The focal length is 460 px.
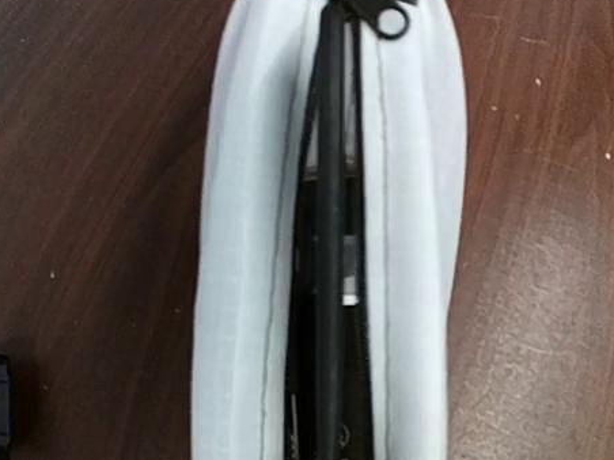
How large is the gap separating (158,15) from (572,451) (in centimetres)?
32.3

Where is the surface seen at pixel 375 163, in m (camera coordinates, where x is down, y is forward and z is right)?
(-0.012, 0.083, 0.013)

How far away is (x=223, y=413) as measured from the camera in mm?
78

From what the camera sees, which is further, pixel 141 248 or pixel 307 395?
pixel 141 248

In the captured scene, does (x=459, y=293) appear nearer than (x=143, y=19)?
Yes

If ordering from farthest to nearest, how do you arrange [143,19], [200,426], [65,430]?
1. [143,19]
2. [65,430]
3. [200,426]

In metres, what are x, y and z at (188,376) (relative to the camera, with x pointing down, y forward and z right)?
(0.062, 0.184, -0.051)

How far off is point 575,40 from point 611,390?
0.203 meters

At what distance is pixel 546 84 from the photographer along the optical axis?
22.2 cm

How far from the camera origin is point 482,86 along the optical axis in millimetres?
222

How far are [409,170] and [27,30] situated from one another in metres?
0.308

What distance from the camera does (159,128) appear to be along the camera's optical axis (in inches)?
8.82

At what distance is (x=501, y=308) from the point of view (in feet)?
0.610

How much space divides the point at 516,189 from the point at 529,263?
0.037 metres

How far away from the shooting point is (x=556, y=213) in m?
0.198

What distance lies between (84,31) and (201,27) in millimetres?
82

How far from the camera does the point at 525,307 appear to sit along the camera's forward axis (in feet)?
0.608

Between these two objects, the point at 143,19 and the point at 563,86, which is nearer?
the point at 563,86

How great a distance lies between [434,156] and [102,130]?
197mm

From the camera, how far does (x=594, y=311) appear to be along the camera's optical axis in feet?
0.599

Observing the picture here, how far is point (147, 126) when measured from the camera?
0.225 m

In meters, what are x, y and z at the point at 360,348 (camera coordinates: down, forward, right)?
(0.021, 0.078, 0.009)

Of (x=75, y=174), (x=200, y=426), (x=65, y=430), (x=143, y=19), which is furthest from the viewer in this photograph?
(x=143, y=19)
